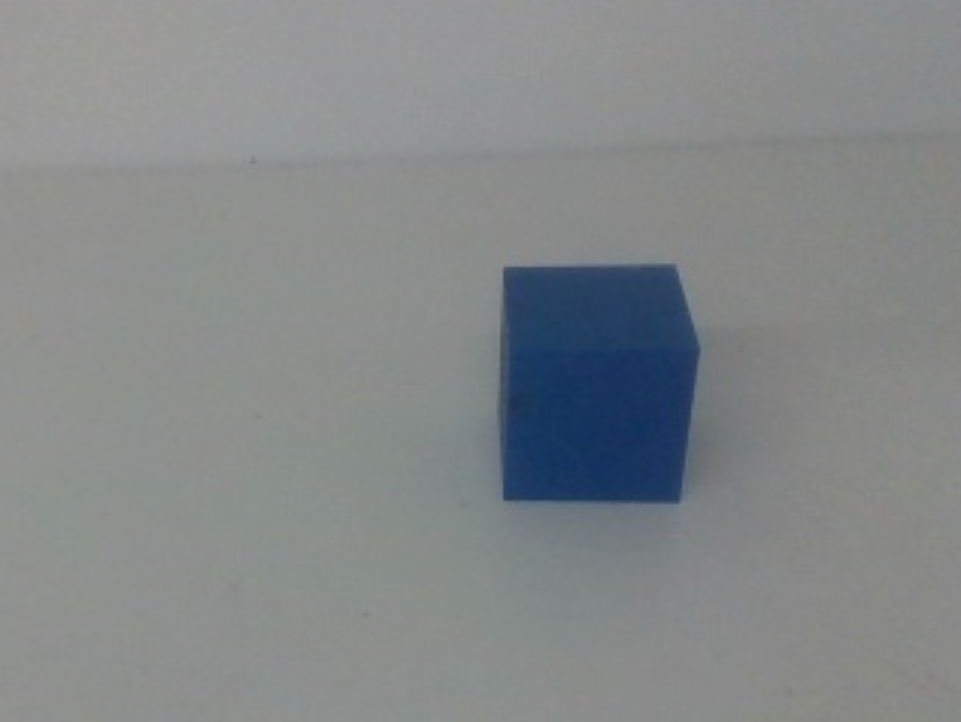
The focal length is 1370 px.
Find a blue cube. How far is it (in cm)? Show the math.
Pixel: (598, 335)
Edges: (600, 268), (600, 499)
Size in the image = 499 - 268 = 231 px
Physical size ≈ 6.4 cm
Distance from the camera = focal length * physical size / size in the image = 1370 * 6.4 / 231 = 38.0 cm
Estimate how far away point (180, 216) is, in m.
0.564
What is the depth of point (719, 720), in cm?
30.8
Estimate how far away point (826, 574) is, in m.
0.349
